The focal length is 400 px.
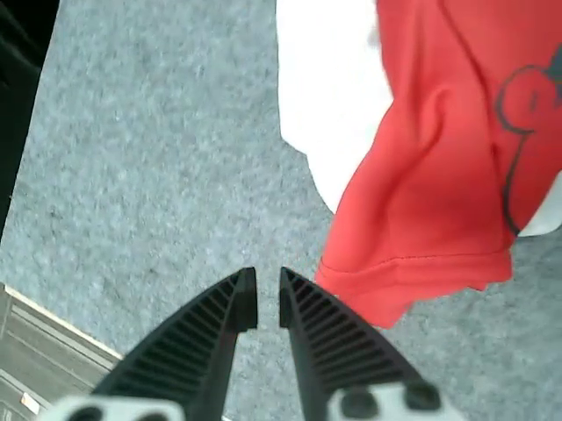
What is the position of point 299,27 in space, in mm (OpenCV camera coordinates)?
(11, -103, 223)

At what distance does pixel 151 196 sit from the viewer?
1.011 feet

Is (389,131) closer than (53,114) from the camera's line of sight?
Yes

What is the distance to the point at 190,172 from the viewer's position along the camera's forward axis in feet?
0.97

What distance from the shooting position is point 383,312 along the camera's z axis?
0.756ft

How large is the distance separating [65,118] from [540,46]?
13.12 inches

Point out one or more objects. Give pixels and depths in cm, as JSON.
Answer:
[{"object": "red shirt", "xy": [439, 175], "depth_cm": 17.7}, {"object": "white shirt", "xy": [334, 97], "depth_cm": 20.3}]

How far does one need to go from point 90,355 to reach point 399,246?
1.03 m

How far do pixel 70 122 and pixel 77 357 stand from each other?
0.90m

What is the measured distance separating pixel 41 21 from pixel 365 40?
1.172 feet

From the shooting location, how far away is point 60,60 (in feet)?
1.09

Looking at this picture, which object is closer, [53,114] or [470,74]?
[470,74]

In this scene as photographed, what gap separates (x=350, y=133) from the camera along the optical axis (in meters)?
0.21

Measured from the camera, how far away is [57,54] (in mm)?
334

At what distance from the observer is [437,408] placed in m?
0.07

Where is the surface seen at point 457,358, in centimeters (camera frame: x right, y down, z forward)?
(10.7, 8.9, 24.0)

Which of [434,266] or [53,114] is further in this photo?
[53,114]

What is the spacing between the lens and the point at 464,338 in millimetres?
239
